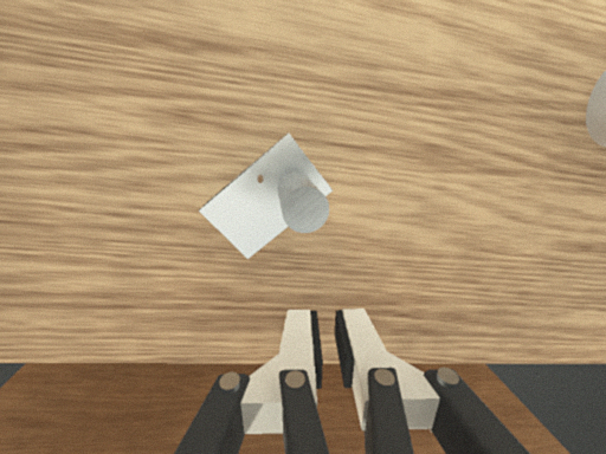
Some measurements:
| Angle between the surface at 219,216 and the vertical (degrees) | 90 |
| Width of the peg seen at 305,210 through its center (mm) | 31 |
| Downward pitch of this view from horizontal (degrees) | 69 |
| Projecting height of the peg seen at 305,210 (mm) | 66 |
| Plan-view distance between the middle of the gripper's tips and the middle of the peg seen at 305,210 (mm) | 15 |
